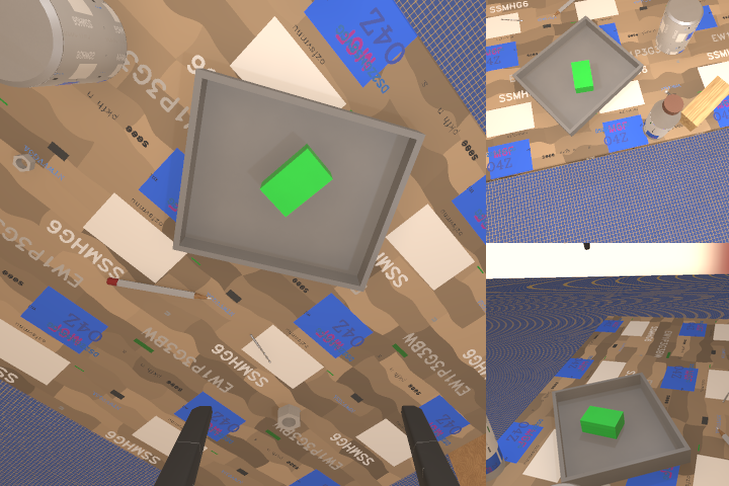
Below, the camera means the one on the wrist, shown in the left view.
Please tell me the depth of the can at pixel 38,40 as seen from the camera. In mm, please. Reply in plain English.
The range from the camera to the can at pixel 38,40 is 270 mm.
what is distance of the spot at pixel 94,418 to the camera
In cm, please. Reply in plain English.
Looking through the camera, the spot at pixel 94,418 is about 59.7 cm away.
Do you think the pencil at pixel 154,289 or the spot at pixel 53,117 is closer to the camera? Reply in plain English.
Comparing how far the pencil at pixel 154,289 and the spot at pixel 53,117 are from the camera, the nearer is the spot at pixel 53,117.
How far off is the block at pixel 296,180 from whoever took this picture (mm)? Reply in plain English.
Looking through the camera, the block at pixel 296,180 is about 366 mm away.
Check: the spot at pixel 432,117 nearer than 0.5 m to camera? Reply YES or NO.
YES.
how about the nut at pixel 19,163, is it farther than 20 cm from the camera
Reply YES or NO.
YES.
